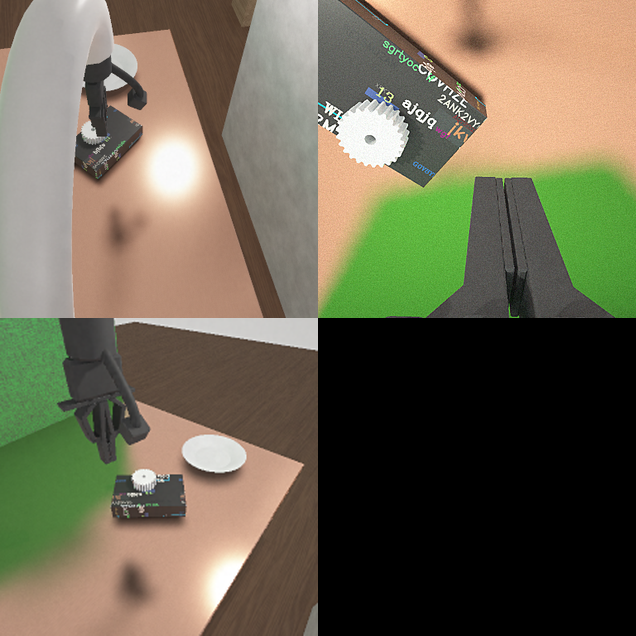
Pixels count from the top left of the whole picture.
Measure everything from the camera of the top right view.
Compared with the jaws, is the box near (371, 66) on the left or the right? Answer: Confirmed: left.
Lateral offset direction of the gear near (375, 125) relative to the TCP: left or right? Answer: I'd say left.
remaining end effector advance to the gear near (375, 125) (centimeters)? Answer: Something like 11.7 cm.
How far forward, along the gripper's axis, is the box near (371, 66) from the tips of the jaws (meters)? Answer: Estimated 0.139 m.
